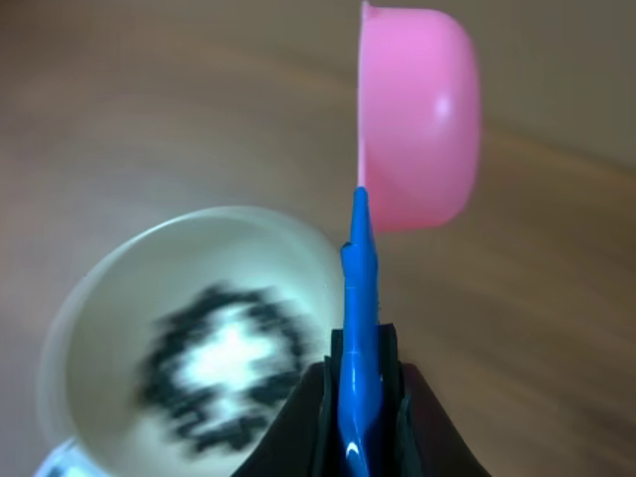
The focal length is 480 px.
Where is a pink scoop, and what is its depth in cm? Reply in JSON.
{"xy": [420, 92], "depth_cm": 12.6}
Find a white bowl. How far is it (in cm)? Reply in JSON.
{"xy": [240, 246], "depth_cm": 33.4}
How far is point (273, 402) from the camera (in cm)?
30.7
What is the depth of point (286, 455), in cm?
6.0
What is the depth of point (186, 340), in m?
0.334
